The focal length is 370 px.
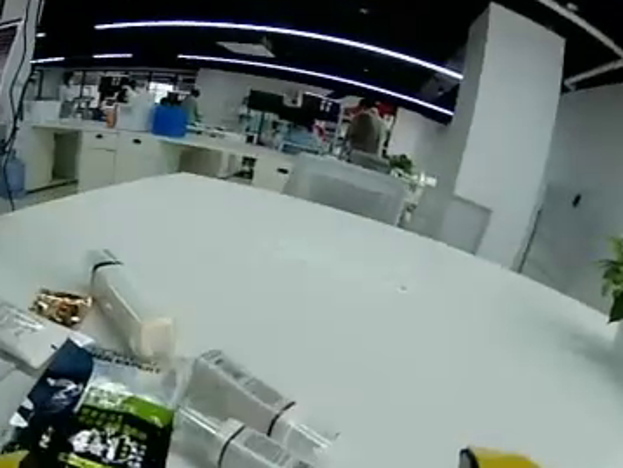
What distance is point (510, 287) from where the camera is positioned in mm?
881

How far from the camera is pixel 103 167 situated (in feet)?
8.624

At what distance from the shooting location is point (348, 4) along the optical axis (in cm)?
345.3

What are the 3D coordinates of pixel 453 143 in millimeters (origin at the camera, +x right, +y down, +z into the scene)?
(1136, -740, 2711)

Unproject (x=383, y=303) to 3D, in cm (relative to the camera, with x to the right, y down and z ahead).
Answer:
(10.8, 9.9, 52.7)

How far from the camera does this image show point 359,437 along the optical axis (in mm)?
254

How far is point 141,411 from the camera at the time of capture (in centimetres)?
20.9

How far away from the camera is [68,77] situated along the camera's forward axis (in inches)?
171.29

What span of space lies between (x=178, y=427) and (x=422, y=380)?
10.23 inches

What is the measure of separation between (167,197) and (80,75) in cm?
533.1

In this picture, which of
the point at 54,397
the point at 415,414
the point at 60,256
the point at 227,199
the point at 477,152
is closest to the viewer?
the point at 54,397

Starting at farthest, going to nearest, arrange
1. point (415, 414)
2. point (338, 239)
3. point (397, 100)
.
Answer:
point (397, 100)
point (338, 239)
point (415, 414)

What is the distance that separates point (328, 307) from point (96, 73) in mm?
5797

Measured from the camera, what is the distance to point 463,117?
255.6cm

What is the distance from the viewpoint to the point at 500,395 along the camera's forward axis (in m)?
0.364

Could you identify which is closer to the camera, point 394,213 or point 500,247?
point 394,213

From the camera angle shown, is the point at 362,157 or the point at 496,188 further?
the point at 362,157

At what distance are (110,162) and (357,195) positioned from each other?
2.200 metres

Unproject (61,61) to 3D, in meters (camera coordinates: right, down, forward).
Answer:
(-3.596, -2.866, 4.222)

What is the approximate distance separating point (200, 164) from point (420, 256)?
275.6cm

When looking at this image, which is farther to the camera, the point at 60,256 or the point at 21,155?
the point at 21,155

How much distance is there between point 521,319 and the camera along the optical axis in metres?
0.659

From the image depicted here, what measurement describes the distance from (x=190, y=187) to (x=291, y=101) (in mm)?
4346
